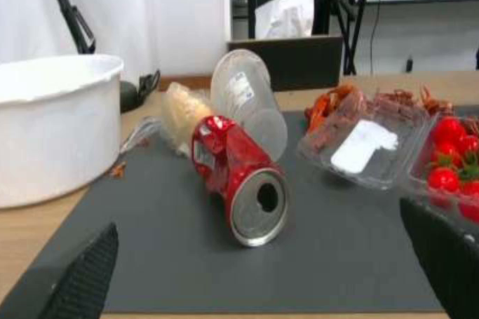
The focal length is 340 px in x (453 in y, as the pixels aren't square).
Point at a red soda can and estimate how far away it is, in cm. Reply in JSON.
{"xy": [236, 170], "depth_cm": 27.2}
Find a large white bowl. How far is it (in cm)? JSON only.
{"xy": [22, 133], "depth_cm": 32.8}
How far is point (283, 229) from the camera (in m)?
0.302
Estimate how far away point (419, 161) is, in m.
0.328
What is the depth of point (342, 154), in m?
0.366
